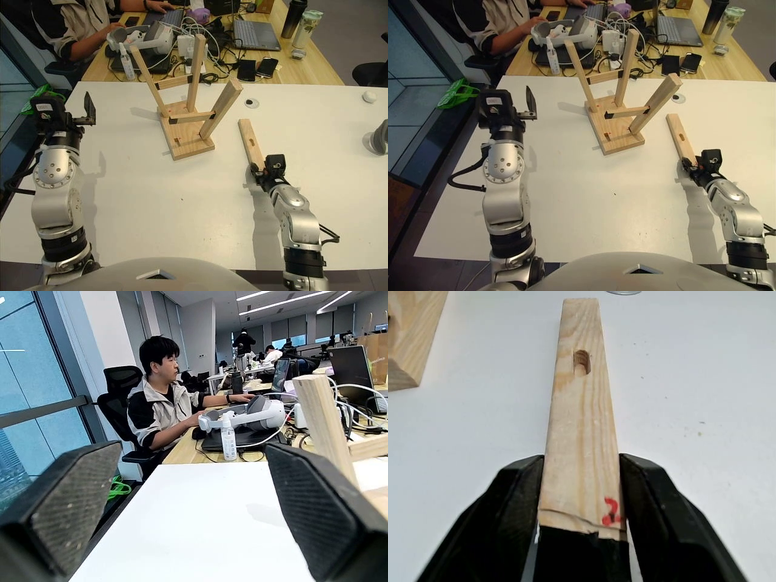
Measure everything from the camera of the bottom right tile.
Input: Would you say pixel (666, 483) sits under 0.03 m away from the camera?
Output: no
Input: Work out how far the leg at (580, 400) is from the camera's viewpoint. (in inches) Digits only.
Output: 4.3
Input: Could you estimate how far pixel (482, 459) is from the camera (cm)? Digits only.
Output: 10.9
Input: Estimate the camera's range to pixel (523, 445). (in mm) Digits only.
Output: 113
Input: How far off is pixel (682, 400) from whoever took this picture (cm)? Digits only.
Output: 13.9
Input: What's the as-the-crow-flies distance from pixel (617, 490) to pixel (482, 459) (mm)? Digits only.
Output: 80
